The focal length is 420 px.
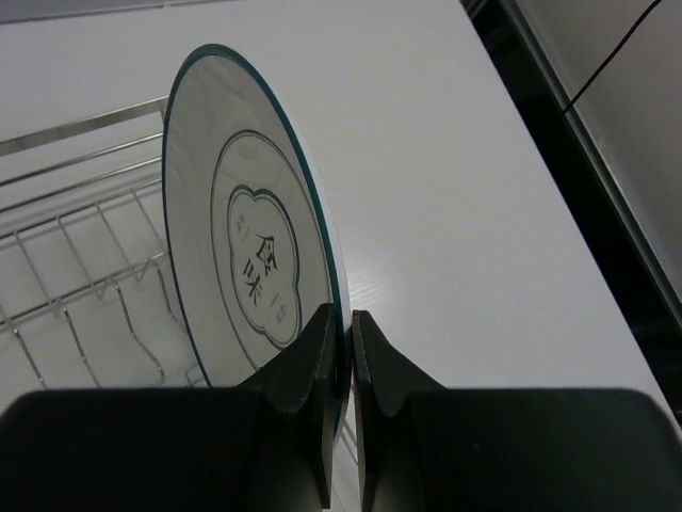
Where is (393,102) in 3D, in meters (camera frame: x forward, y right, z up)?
(0.503, 0.054, 0.190)

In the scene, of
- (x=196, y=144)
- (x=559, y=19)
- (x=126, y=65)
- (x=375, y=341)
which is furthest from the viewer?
(x=559, y=19)

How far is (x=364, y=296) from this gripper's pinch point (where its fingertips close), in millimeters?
278

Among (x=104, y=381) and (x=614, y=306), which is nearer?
(x=104, y=381)

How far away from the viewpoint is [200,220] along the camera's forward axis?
0.240 metres

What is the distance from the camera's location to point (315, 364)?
9.6 cm

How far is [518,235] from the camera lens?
514 millimetres

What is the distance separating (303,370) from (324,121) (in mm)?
414

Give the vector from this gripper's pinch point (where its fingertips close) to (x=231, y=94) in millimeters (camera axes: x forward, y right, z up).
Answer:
(31, -48, 94)

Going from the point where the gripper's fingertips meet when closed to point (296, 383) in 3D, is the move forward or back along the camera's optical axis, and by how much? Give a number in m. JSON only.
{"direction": "back", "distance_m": 0.065}

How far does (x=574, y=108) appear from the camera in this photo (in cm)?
71.2

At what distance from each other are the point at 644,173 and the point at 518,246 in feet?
1.100

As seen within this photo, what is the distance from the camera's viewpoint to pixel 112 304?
349mm

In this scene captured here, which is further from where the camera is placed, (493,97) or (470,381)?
(493,97)

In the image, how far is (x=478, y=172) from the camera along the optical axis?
519 mm

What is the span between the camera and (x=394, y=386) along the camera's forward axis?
0.082m

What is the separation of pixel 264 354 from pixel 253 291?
0.034 m

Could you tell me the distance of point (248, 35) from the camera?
18.13 inches

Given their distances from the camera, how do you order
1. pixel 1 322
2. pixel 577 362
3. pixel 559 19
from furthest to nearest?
pixel 559 19
pixel 577 362
pixel 1 322

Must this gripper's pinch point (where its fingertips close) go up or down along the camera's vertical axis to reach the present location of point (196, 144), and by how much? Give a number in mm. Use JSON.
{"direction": "up", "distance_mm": 82}

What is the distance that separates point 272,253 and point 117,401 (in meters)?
0.161

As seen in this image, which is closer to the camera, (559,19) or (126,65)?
(126,65)

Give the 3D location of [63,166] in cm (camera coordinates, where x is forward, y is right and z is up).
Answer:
(36.3, -25.0, 8.2)

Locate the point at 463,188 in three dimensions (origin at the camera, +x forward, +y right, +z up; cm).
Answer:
(50.3, 13.7, 8.8)

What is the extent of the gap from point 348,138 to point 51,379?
357 mm

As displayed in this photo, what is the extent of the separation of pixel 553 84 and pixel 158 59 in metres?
0.635

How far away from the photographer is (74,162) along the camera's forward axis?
36.6 cm
